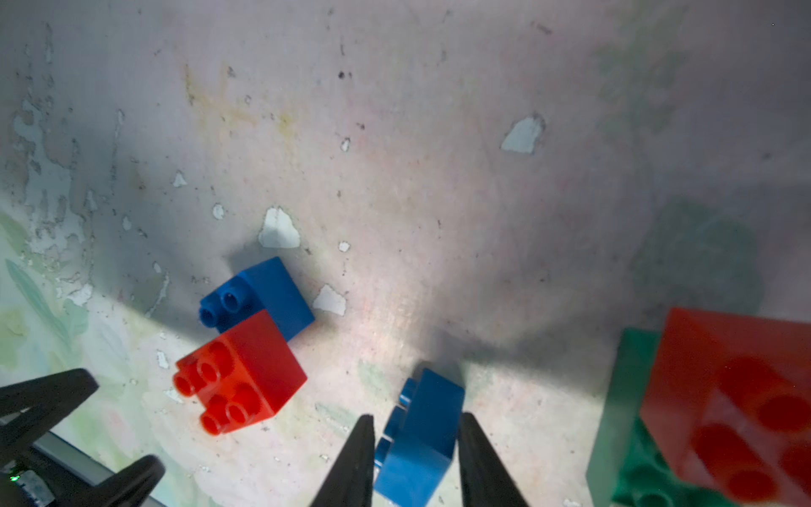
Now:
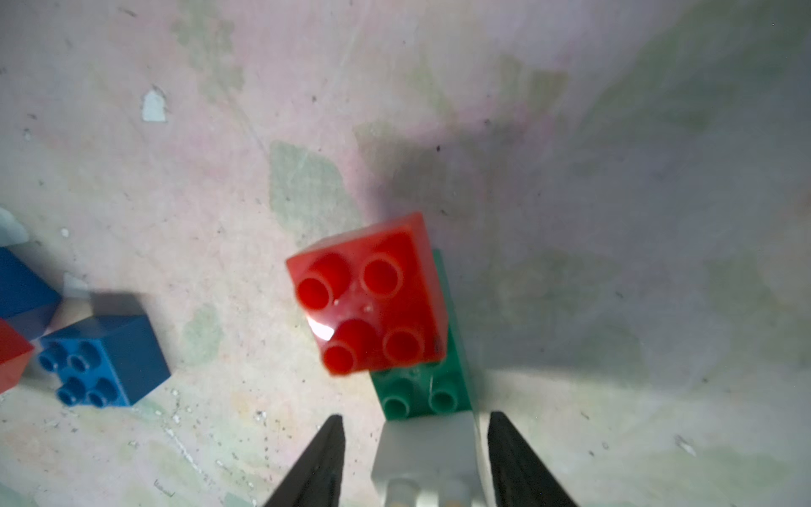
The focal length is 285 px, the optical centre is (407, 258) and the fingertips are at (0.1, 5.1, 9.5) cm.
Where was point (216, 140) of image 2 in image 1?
[592, 183]
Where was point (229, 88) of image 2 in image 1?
[642, 129]
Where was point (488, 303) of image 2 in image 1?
out of view
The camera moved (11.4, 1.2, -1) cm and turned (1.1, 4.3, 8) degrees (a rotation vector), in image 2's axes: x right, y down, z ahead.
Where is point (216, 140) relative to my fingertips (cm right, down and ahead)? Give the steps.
Same point in image 1: (592, 183)
Lens distortion: small
With the camera's turn undone = (592, 183) rotated by (-1.1, -4.3, -8) degrees = (551, 170)
Disparity in x = 551 - 216 = 335 px
Pixels from centre = 551 - 407 = 144 px
Depth = (focal length · move right - pixels from centre · move ahead) / disparity = (285 · 11.4 - 144 · (-1)) / 335 = (3249 - (-144)) / 335 = 3393 / 335 = 10.1 cm
Right of the camera ≈ -6.8 cm
Down from the camera ≈ -3.9 cm
Offset = (right, down, depth) - fingertips = (-6.8, -3.9, 10.1) - (0.1, 5.1, 9.5) = (-6.9, -9.0, 0.6) cm
Would closing now pinch that exact spot? no
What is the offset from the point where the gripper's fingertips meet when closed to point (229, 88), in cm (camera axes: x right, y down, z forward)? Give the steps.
Same point in image 1: (642, 129)
Lens distortion: small
With the camera's turn undone = (642, 129) rotated by (-1.1, -4.3, -8) degrees = (588, 114)
Disparity in x = 588 - 229 = 359 px
Pixels from centre = 588 - 407 = 181 px
Depth = (focal length · move right - pixels from centre · move ahead) / disparity = (285 · 11.4 - 181 · (-1)) / 359 = (3249 - (-181)) / 359 = 3430 / 359 = 9.6 cm
Right of the camera ≈ -6.0 cm
Down from the camera ≈ -5.3 cm
Offset = (right, down, depth) - fingertips = (-6.0, -5.3, 9.6) - (0.1, 5.1, 9.5) = (-6.1, -10.4, 0.1) cm
Would closing now pinch that exact spot? no
